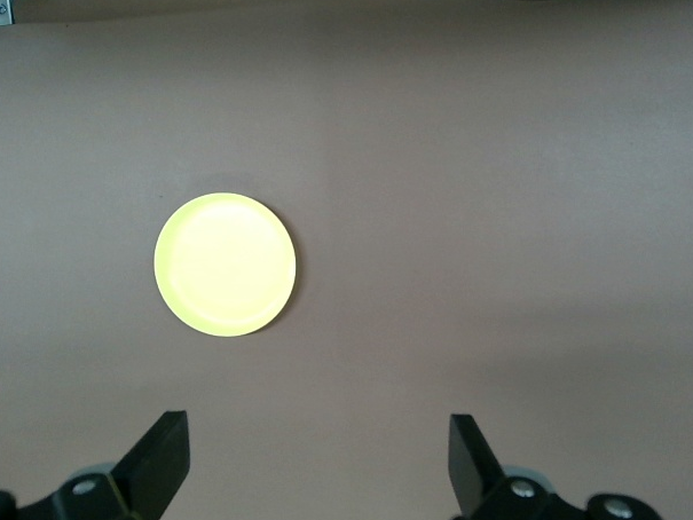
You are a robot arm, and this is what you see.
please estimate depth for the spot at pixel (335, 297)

22.6in

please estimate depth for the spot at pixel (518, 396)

22.2in

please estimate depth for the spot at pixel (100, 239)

23.4in

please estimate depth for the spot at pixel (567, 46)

21.2in

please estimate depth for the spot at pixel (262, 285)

22.7in

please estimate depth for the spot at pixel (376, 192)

22.2in

